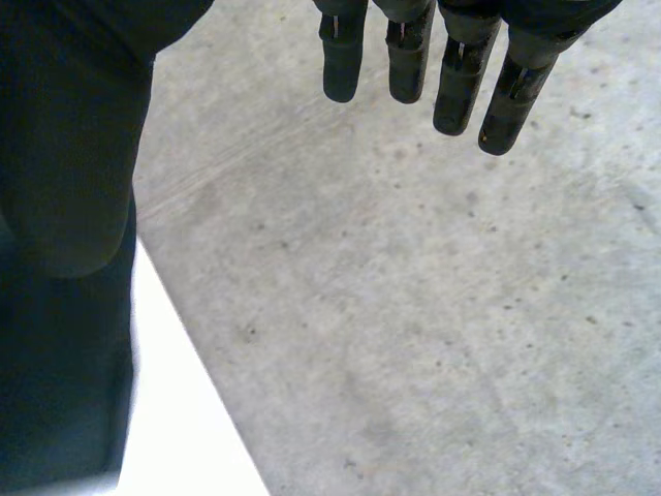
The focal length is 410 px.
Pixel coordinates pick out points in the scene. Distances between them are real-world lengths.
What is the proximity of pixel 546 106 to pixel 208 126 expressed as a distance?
43.7 centimetres

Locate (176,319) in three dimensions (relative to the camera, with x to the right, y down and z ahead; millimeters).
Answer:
(-193, 96, 519)

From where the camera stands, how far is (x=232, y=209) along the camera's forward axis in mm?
538

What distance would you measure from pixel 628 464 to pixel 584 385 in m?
0.096

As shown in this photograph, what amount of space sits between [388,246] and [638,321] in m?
0.303

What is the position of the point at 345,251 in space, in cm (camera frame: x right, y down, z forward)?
(2.4, 0.9, 51.7)

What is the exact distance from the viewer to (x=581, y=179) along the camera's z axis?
0.490m

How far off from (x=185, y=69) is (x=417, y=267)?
414 millimetres

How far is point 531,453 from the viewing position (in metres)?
0.474

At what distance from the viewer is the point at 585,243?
1.588 feet

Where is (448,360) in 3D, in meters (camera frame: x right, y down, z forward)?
(0.148, 0.140, 0.493)

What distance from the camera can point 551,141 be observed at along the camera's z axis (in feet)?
1.634

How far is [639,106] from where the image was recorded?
1.603 feet

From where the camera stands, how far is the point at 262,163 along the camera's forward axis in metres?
0.538

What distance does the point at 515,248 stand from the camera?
0.493 m

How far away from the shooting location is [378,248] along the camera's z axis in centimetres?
51.3

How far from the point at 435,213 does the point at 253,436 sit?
36.2cm

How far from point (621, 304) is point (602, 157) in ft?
0.580
